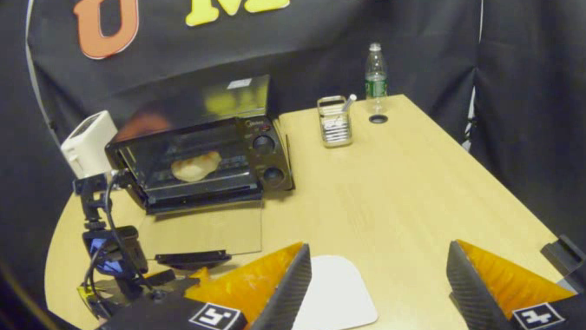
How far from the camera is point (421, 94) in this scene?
3.154 feet

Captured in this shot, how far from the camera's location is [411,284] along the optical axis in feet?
1.059

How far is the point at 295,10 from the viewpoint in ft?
2.560

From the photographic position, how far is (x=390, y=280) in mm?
338

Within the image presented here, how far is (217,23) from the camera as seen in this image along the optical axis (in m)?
0.783

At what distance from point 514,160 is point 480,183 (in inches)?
24.84

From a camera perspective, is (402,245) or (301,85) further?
(301,85)

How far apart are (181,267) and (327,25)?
0.861 meters

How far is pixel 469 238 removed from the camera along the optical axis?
0.351 metres

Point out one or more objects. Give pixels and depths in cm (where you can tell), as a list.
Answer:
- white plate (336, 283): 35.3 cm
- bread (194, 168): 54.2 cm
- wooden table (411, 186): 48.0 cm
- bottle (375, 74): 70.8 cm
- clear holder (336, 122)

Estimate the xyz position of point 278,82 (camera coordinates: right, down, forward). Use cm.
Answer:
(-6.0, -30.7, 90.2)

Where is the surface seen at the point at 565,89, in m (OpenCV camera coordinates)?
(0.815, -0.257, 0.509)

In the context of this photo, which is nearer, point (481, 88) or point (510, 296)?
point (510, 296)

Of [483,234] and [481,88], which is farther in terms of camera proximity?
[481,88]

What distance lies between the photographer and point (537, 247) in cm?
28.4

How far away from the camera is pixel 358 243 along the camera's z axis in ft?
1.334

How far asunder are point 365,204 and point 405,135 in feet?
0.854

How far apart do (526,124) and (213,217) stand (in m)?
1.037
